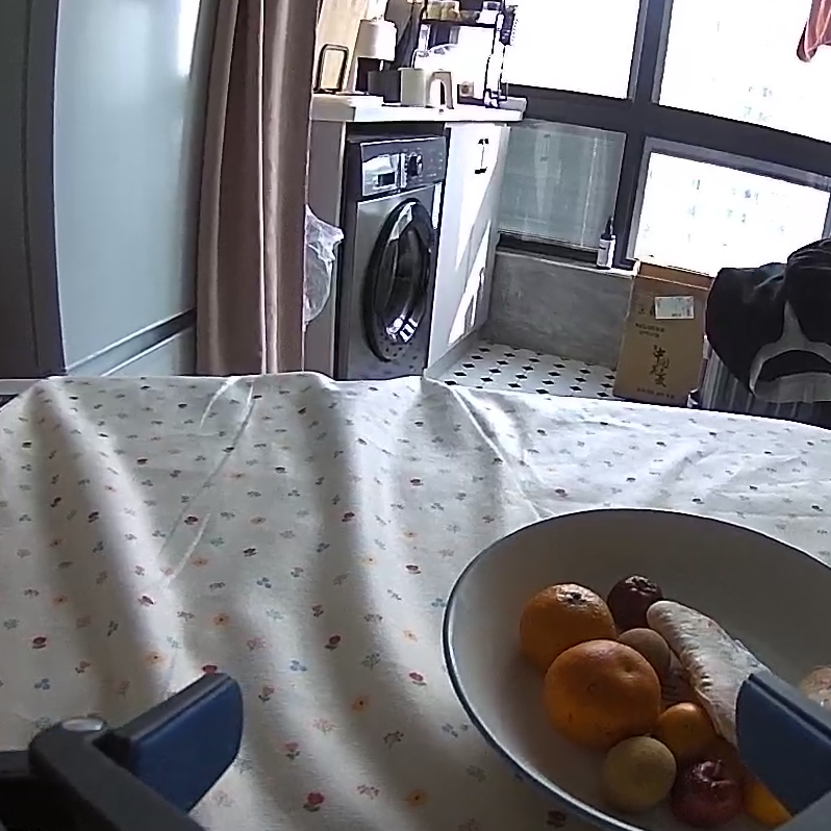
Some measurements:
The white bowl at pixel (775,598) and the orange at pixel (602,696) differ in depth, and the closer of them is the orange.
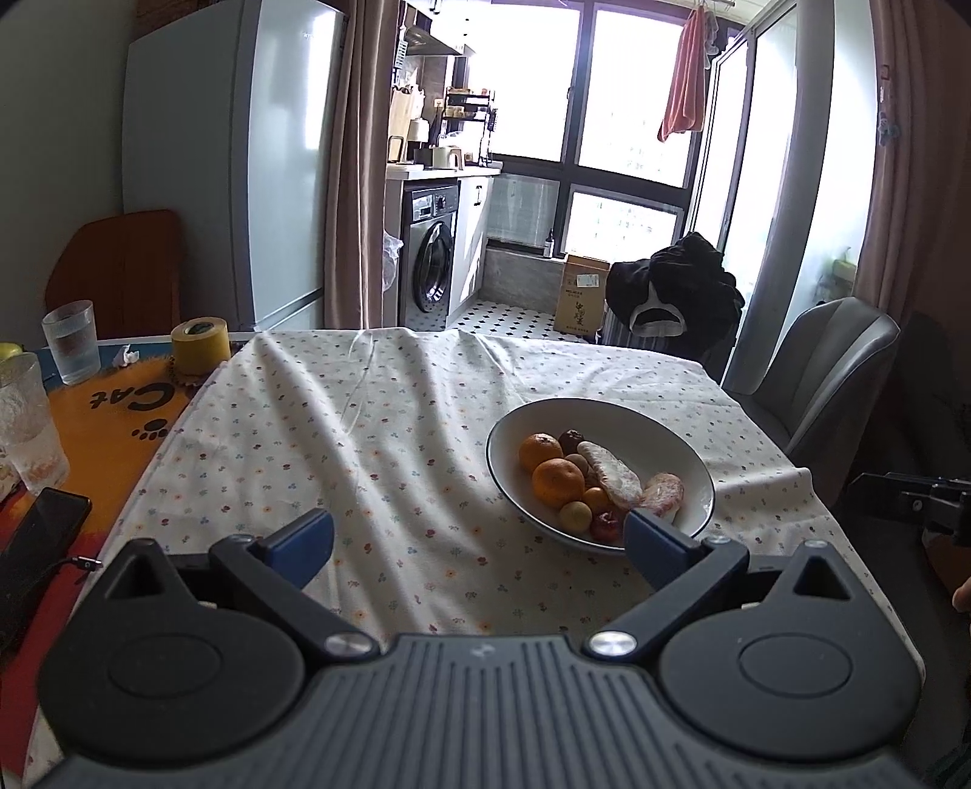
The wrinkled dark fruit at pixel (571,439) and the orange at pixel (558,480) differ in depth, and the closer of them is the orange.
